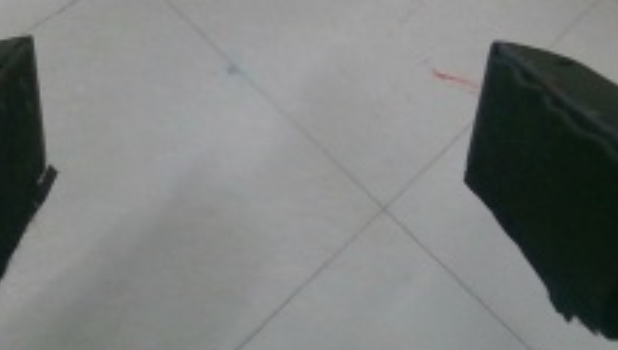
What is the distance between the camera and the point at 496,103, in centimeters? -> approx. 9.9 centimeters
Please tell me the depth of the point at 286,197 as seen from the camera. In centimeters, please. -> approx. 14.1 centimeters
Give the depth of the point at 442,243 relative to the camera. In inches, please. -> approx. 5.6 inches
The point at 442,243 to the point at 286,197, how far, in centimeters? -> approx. 3.6 centimeters
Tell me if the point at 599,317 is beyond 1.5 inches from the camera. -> yep
